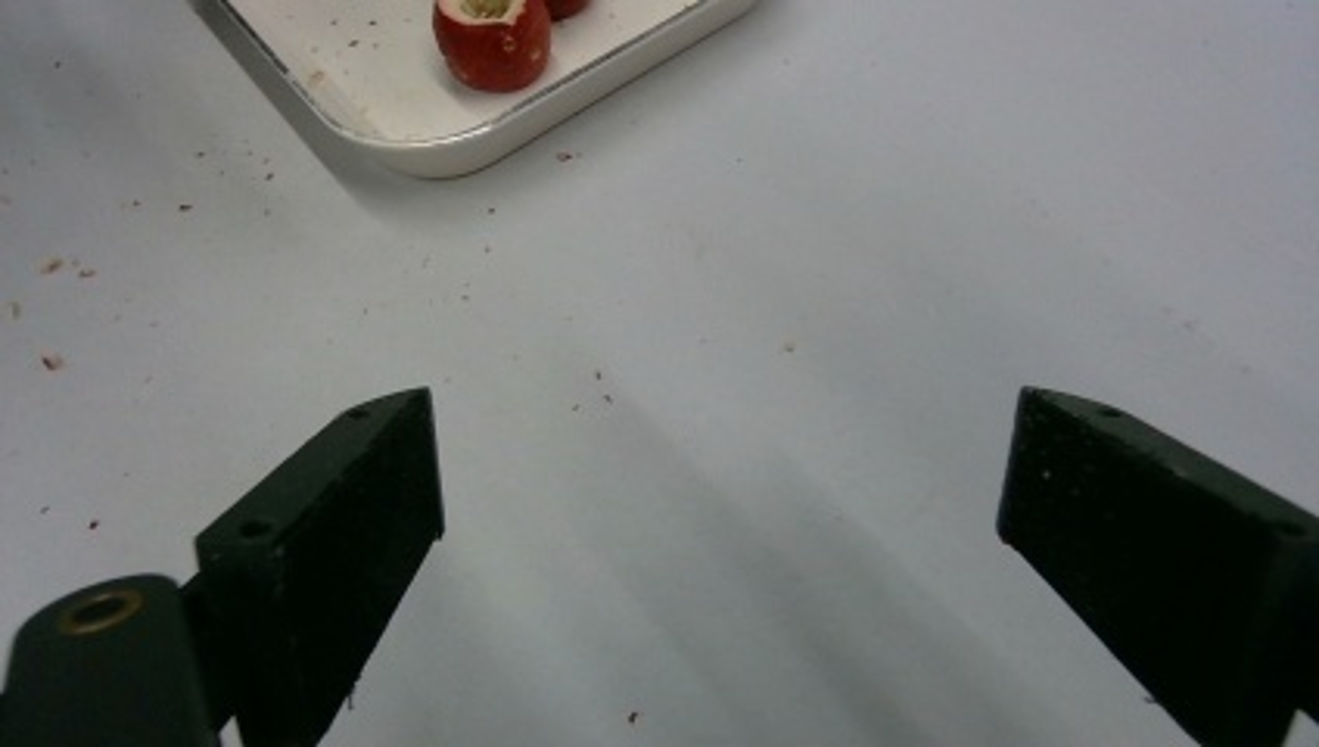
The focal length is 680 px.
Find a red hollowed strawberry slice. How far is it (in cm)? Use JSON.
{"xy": [493, 32], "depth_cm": 17.1}
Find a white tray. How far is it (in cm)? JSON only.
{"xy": [349, 51], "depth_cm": 19.4}
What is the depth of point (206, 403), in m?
0.149
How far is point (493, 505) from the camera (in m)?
0.140
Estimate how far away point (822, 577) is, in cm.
13.4
